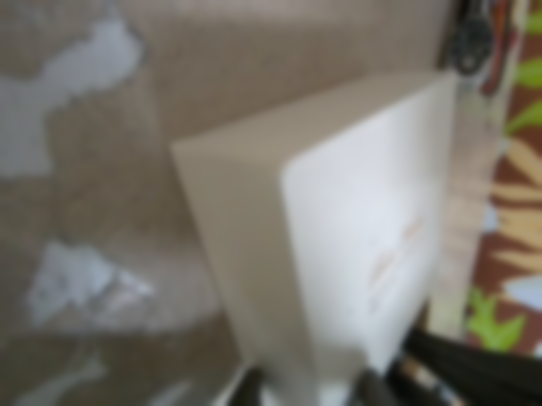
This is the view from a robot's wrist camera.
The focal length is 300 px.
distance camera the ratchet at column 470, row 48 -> The depth is 16.7 cm.
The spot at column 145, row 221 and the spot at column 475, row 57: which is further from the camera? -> The spot at column 475, row 57 sits farther back.
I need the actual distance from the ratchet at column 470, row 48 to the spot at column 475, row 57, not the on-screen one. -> About 0.7 cm.
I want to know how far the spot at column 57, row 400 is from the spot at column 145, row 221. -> Estimated: 3.8 cm.
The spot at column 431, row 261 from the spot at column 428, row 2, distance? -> approx 12.9 cm
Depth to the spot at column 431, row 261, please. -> I'd say 11.9 cm.
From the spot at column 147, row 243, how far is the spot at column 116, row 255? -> approx 0.7 cm
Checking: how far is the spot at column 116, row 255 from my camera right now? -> It's 6.9 cm away.
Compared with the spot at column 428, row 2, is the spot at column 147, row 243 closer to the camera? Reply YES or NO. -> YES
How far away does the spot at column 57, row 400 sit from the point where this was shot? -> It's about 6.5 cm away.
